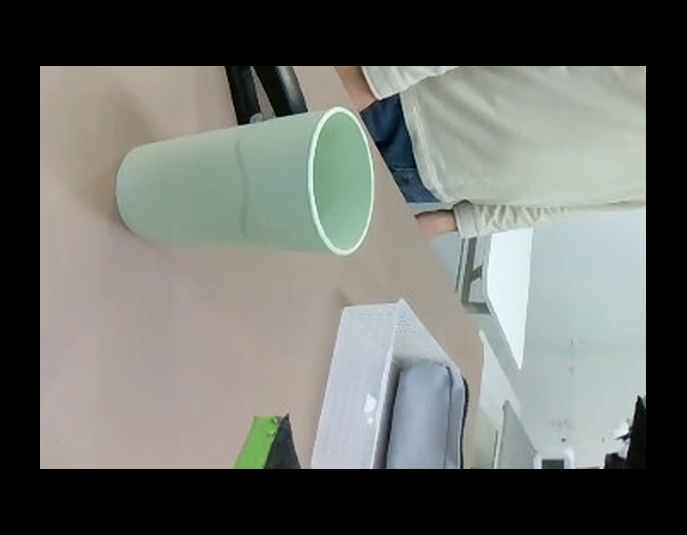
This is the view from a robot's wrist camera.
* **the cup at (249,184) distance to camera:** 33.4 centimetres.
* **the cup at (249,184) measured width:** 7.3 centimetres.
